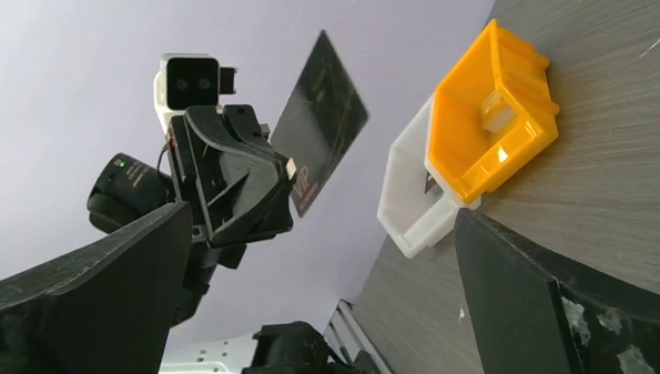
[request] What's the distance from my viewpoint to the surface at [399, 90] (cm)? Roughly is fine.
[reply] 85
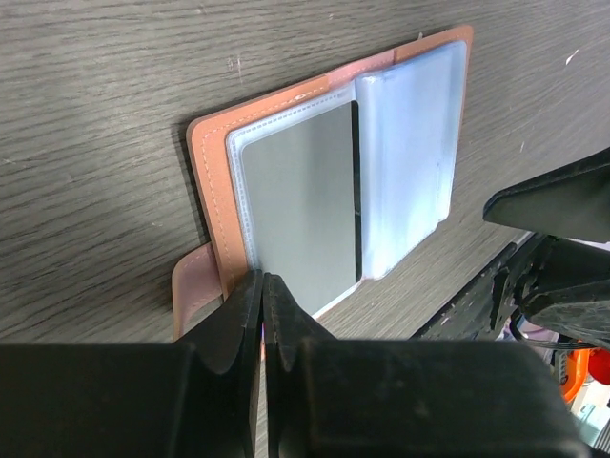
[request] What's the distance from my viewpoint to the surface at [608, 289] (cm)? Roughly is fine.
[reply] 13
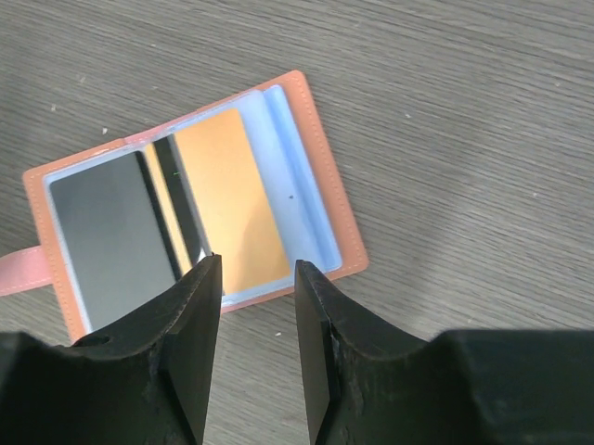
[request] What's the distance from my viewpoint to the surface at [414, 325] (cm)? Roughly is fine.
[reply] 20
